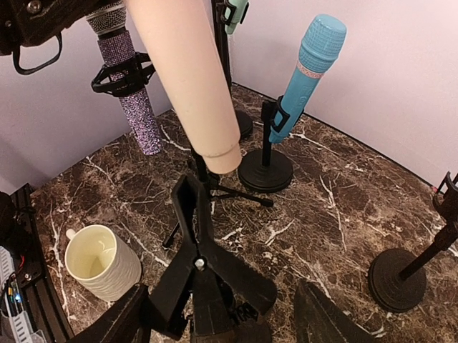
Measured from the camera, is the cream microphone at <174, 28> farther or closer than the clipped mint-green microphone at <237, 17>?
closer
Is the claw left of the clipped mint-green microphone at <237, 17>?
yes
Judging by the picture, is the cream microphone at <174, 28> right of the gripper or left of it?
left
